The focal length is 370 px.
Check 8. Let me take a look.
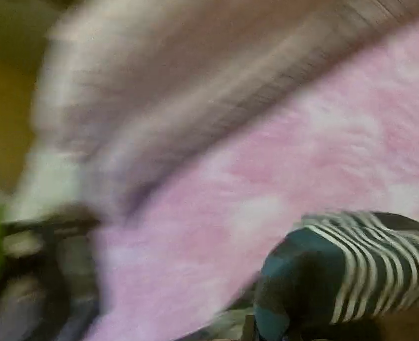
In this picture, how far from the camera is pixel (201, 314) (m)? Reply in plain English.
Somewhere near 0.447 metres.
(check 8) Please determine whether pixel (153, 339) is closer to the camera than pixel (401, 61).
No
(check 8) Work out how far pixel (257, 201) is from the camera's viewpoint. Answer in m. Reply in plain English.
Roughly 0.465 metres.
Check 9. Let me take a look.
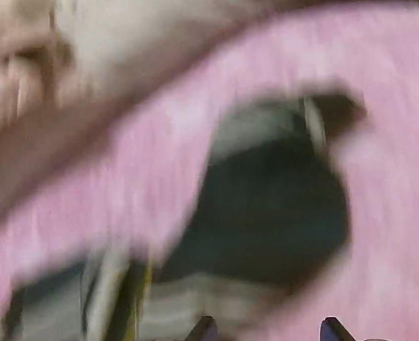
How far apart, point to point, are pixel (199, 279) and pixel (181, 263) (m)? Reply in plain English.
Best guess: 0.027 metres.
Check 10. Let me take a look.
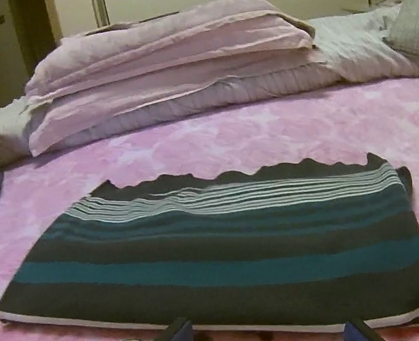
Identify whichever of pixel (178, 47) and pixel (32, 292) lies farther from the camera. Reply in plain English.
Pixel (178, 47) lies farther out.
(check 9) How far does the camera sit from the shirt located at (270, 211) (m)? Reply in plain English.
I'd estimate 0.313 metres.
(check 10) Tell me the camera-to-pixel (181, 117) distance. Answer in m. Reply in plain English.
0.903 metres, roughly.
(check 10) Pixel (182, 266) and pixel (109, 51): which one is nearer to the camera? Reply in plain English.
Pixel (182, 266) is nearer the lens.
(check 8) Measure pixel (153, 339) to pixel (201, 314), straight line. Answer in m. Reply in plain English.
Roughly 0.106 metres.
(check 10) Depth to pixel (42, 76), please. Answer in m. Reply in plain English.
It's roughly 0.873 metres from the lens.
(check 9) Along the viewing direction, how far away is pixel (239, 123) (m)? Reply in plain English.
Its depth is about 0.391 metres.
